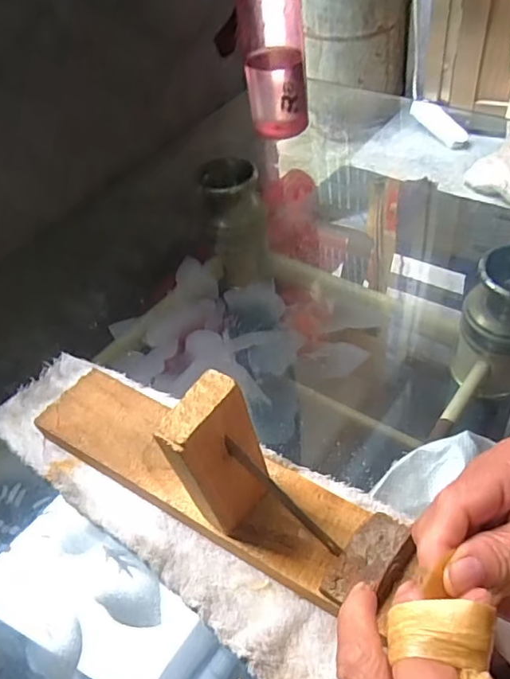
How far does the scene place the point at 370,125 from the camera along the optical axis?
1642 mm

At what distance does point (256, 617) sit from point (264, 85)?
574 mm

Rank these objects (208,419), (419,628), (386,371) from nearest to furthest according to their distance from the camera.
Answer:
(419,628)
(208,419)
(386,371)

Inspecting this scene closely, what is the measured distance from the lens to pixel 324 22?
1564mm

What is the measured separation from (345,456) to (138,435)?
448 mm

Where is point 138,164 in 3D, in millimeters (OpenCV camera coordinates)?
(-126, -188, 668)

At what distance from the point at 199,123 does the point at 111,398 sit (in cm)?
43.7

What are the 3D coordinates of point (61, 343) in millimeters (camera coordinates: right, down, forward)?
(-159, 8, 484)

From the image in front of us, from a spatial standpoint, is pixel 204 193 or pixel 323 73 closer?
pixel 204 193

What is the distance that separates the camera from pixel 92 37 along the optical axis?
1.937ft

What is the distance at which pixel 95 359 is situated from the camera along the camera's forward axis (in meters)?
0.46

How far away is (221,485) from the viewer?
284mm

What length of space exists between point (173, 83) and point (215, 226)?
16.7 cm

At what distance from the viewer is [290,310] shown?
1.562 ft

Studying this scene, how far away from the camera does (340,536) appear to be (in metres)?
0.30

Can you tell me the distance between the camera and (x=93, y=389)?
410mm

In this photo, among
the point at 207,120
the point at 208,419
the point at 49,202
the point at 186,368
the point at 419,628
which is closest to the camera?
the point at 419,628

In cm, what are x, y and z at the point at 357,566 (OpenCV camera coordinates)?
(5.5, 12.2, 27.5)

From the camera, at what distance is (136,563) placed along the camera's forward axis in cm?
33.2

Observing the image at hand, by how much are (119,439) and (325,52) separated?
154.9 cm

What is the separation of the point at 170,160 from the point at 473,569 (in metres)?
0.59

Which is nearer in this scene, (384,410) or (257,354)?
(257,354)

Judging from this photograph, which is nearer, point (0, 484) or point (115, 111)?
point (0, 484)
